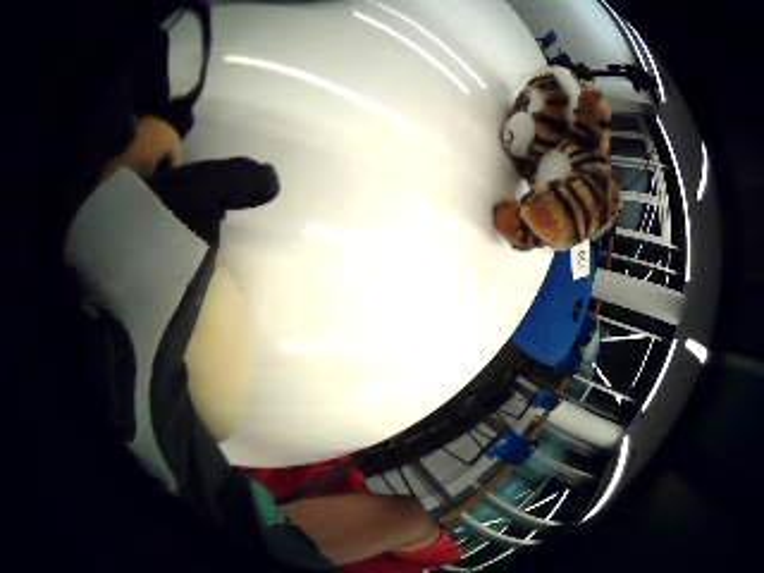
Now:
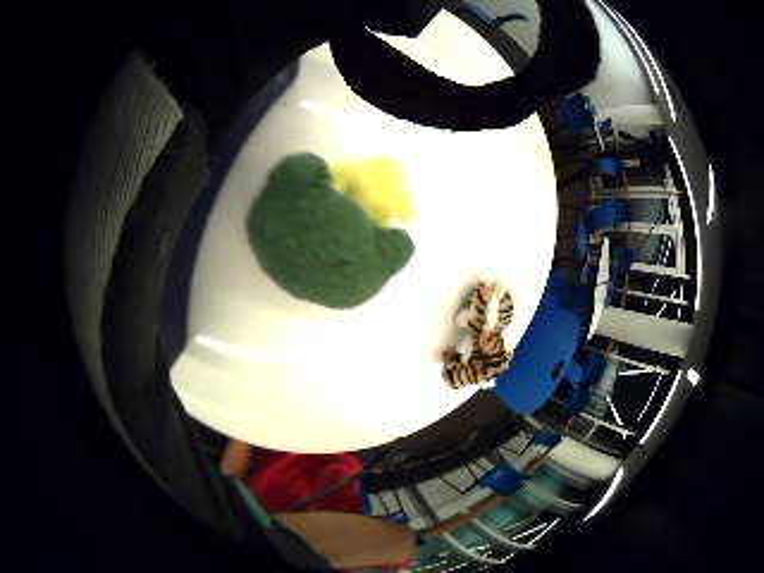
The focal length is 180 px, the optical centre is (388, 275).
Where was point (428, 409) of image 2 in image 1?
[477, 341]
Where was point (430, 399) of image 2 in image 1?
[482, 317]
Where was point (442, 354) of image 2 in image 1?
[499, 202]
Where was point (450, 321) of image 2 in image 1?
[500, 133]
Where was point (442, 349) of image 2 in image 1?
[498, 190]
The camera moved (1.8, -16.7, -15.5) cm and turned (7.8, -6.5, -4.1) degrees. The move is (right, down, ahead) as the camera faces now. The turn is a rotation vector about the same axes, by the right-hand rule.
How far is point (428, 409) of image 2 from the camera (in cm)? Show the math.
Same point in image 1: (477, 341)
Lens distortion: too large to triangulate
Estimated depth ≈ 28.8 cm
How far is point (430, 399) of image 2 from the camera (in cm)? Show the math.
Same point in image 1: (482, 317)
Lens distortion: too large to triangulate
Estimated depth ≈ 28.7 cm
